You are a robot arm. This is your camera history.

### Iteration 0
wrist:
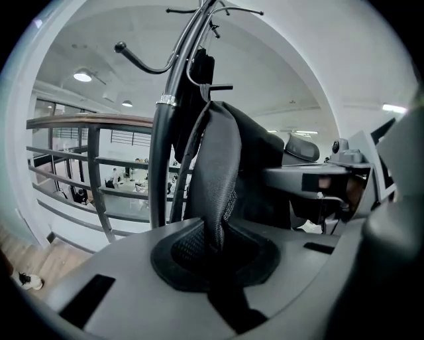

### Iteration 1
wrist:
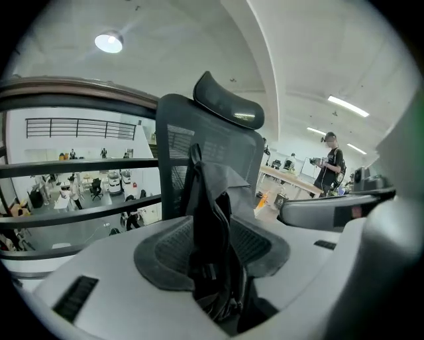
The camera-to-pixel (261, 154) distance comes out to 0.50 meters.
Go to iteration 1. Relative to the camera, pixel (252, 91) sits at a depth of 3.15 meters.
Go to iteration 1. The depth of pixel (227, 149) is 0.40 meters.
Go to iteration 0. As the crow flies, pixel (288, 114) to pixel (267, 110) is 0.99 meters.
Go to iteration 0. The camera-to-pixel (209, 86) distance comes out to 0.18 meters.
